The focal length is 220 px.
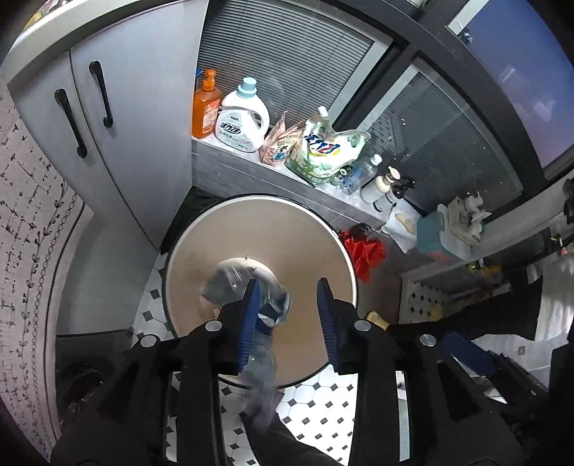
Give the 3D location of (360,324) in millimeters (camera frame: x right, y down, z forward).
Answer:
(28, 37, 76)

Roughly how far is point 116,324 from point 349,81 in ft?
3.327

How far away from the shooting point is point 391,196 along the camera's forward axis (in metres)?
0.736

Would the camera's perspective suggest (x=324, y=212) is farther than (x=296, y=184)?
Yes

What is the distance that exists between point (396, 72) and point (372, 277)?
101.5 centimetres

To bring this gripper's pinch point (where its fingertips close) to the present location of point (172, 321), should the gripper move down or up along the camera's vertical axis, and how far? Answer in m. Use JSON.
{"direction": "down", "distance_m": 0.062}

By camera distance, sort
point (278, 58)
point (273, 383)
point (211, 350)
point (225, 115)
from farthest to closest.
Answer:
point (225, 115) → point (278, 58) → point (273, 383) → point (211, 350)

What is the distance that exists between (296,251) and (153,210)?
1.629 ft

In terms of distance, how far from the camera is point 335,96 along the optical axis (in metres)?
0.564

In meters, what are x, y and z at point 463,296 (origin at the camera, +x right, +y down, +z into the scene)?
(1.284, 0.491, 1.172)

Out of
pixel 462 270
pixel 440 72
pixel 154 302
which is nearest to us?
pixel 440 72

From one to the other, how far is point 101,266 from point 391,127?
879 millimetres

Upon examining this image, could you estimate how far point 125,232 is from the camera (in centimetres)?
44.3

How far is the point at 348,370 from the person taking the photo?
6.5 centimetres

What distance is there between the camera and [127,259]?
19.75 inches

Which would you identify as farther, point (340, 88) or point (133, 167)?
point (340, 88)

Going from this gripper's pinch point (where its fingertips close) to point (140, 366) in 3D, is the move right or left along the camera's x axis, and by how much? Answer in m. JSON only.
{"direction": "left", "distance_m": 0.048}

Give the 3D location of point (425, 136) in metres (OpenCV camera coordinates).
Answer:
(0.454, -0.306, 0.574)

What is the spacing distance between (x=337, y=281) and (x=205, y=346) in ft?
0.852

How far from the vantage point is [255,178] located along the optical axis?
0.792m

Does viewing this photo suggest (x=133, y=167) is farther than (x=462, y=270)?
No

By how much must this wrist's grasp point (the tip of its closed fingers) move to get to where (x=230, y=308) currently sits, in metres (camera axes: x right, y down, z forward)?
(-0.025, 0.000, -0.039)

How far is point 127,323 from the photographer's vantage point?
1.958 feet

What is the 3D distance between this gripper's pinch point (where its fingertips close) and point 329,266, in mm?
194

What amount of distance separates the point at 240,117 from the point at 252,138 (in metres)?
0.083

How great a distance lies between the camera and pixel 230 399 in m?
0.700

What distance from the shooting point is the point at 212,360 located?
6.2cm
